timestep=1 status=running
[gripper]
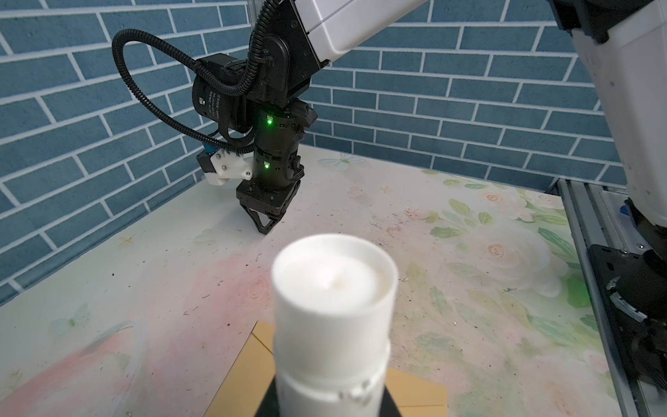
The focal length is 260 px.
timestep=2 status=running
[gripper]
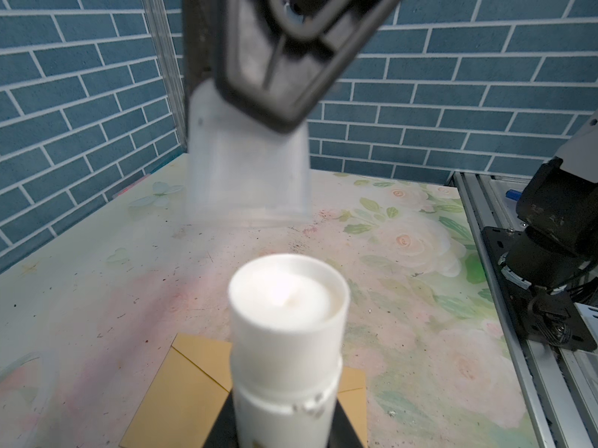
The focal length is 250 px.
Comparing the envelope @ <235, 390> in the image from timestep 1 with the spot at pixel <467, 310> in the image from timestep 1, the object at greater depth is the spot at pixel <467, 310> in the image from timestep 1.
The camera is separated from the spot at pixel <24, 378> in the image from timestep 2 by 9.6in.
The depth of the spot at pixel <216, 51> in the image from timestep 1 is 23.7in.
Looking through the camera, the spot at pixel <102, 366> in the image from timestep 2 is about 10.2in away.
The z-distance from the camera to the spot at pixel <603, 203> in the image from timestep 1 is 20.4in.
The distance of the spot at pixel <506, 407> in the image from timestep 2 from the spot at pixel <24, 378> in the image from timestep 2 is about 20.2in.
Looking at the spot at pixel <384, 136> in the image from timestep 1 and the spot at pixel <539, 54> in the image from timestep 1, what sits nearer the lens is the spot at pixel <539, 54> in the image from timestep 1.
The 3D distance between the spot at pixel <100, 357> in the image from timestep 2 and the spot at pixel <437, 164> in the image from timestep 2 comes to 28.3in.
